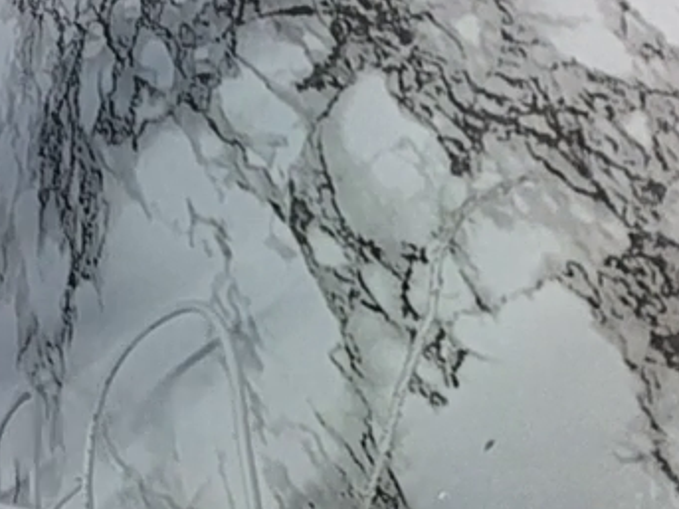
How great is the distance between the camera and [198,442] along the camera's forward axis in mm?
127

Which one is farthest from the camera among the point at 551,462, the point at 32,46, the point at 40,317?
the point at 32,46

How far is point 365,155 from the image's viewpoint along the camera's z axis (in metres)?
0.134

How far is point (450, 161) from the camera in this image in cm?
12.6

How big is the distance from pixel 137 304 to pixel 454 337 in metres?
0.071

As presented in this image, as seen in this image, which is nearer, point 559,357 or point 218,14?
point 559,357

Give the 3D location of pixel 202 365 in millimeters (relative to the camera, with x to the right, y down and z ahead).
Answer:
(-27, 22, 133)

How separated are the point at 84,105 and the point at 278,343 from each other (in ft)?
0.316

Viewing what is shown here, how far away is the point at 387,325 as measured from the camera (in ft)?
0.395

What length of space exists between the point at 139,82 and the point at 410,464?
0.119m

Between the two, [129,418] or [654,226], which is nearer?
[654,226]

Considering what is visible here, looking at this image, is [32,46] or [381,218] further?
[32,46]

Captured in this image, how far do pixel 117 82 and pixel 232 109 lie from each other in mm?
44

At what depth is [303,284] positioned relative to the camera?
0.130 m

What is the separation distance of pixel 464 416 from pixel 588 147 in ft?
0.169

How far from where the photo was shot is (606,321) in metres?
0.105

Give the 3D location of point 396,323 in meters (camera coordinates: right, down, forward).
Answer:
(0.010, 0.012, 0.120)

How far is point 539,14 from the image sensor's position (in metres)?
0.128

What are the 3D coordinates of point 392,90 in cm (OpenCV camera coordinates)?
(1.1, -3.3, 13.7)

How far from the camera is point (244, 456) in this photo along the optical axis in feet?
0.401

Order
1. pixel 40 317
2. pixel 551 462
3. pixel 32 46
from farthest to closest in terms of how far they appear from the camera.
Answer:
pixel 32 46 → pixel 40 317 → pixel 551 462

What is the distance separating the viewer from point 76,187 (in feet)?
0.546

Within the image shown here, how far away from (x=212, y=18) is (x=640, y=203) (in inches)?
4.49
